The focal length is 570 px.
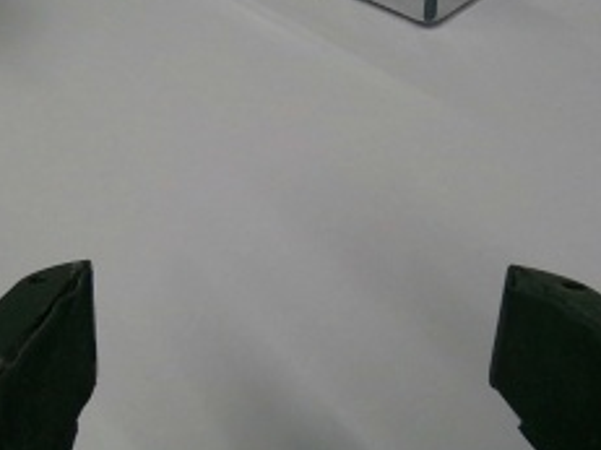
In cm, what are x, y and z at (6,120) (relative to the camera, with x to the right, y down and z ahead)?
(-13.8, -4.9, 25.5)

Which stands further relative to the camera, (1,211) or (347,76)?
(347,76)

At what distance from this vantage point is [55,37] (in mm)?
297

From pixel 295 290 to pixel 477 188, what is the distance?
0.071m

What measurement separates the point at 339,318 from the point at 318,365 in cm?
1.6

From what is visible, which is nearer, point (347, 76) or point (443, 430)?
point (443, 430)

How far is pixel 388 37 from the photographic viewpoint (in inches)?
10.16

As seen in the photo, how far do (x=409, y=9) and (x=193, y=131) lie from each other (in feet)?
0.374

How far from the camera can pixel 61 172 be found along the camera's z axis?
0.744ft

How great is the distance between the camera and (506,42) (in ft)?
0.809

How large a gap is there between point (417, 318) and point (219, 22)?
18.9cm

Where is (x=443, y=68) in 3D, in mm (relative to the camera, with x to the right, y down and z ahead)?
(57, -63, 239)

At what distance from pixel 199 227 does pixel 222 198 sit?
0.015m

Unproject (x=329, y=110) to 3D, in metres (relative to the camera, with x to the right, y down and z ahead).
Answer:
(0.011, -0.045, 0.231)

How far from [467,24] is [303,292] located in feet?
0.499

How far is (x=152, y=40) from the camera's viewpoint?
28.2 cm

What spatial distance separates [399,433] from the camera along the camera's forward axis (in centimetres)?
14.7

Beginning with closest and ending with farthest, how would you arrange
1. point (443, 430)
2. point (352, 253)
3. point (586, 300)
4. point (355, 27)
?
point (586, 300)
point (443, 430)
point (352, 253)
point (355, 27)

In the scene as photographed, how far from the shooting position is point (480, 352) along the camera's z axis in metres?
0.159

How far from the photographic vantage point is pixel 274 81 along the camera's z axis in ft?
0.813

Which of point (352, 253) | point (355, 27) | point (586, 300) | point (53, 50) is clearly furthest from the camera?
point (53, 50)

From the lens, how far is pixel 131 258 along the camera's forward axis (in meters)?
0.193

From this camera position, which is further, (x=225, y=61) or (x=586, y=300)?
(x=225, y=61)
